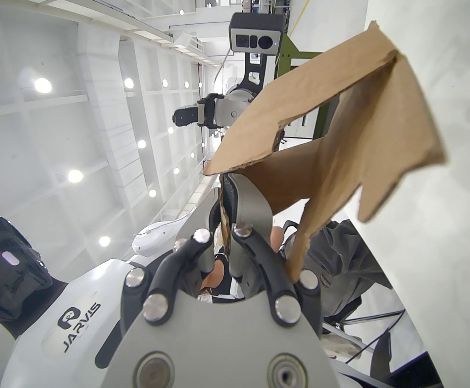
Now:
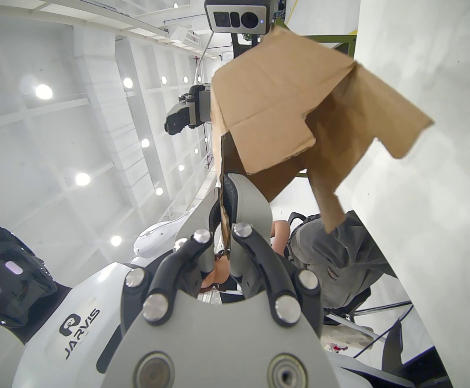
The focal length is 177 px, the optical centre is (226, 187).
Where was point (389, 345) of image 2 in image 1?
[377, 354]
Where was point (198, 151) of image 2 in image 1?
[195, 155]
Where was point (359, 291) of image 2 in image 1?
[350, 299]
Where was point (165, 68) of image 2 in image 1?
[167, 72]
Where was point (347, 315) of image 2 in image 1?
[337, 324]
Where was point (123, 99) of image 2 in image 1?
[122, 99]
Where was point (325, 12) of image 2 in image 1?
[327, 30]
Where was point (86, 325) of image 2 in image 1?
[86, 319]
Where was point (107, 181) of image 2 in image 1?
[100, 179]
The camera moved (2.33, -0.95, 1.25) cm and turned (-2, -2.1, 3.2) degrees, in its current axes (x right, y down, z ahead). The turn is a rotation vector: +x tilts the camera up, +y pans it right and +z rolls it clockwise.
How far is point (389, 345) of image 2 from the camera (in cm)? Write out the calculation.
Same point in image 1: (377, 354)
Lens distortion: too large to triangulate
Depth ≈ 52.4 cm
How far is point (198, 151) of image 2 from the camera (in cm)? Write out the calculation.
Same point in image 1: (195, 155)
Lens distortion: small
Without the rotation = (195, 155) rotated by (2, 2.1, -3.2) degrees = (200, 150)
Shift in x = 200 - 198 = 2 px, too small to triangulate
Depth ≈ 712.9 cm
